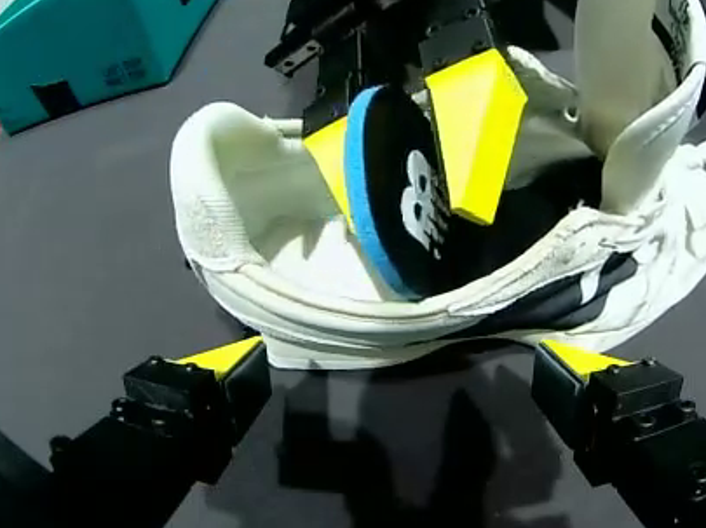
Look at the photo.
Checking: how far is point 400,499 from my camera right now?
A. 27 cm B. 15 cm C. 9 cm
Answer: B
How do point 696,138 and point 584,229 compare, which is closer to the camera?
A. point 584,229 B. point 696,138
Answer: A
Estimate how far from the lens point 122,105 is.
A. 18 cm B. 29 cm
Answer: B
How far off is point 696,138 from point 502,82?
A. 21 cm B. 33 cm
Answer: B
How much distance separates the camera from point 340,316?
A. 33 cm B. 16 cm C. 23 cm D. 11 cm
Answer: D
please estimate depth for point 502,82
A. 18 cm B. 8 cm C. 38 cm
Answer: B
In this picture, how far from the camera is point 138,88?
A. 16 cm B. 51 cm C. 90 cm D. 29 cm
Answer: D
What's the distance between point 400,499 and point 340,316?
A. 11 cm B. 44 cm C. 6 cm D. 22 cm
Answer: A
